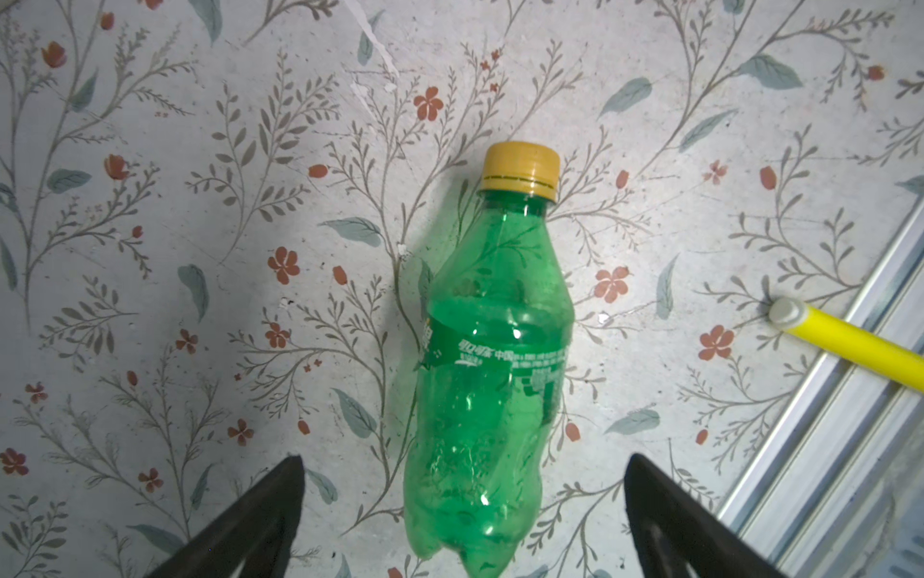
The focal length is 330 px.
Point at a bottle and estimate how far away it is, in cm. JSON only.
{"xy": [492, 350], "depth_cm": 11.0}
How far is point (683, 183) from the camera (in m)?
0.160
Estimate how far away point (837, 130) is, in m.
0.155
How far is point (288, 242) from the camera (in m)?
0.167
